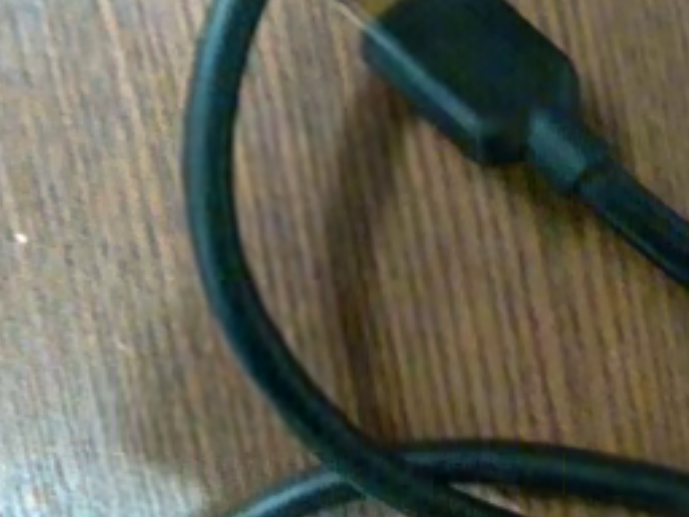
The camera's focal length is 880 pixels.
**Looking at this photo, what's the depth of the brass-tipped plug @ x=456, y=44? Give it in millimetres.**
99 mm

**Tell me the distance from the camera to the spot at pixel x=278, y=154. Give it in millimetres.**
112 mm

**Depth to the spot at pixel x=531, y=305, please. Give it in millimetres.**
109 mm

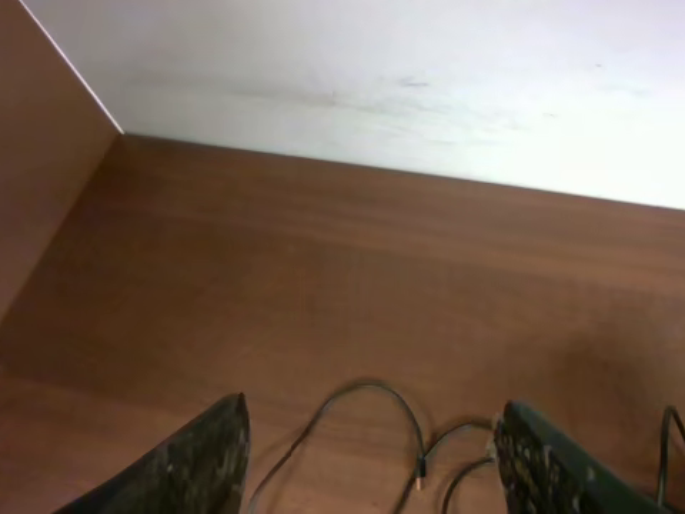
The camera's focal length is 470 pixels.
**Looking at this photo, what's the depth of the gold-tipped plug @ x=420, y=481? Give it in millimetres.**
519 mm

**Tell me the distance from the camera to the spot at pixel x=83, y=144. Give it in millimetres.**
792 mm

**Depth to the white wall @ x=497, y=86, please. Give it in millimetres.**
563 mm

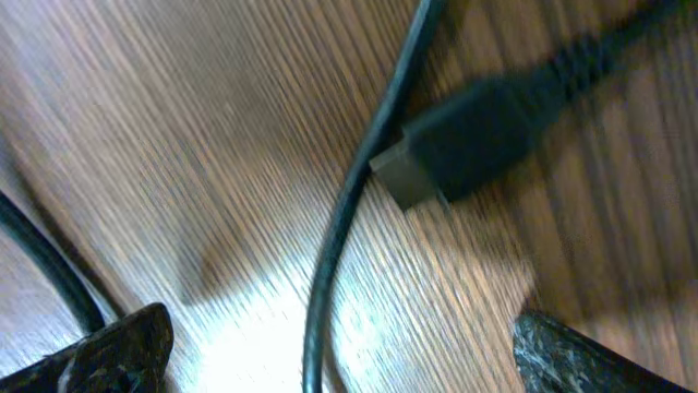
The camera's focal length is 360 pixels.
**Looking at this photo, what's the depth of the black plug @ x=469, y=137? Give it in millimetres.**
77 mm

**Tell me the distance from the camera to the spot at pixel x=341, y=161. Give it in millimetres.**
89 mm

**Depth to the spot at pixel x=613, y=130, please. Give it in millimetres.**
82 mm

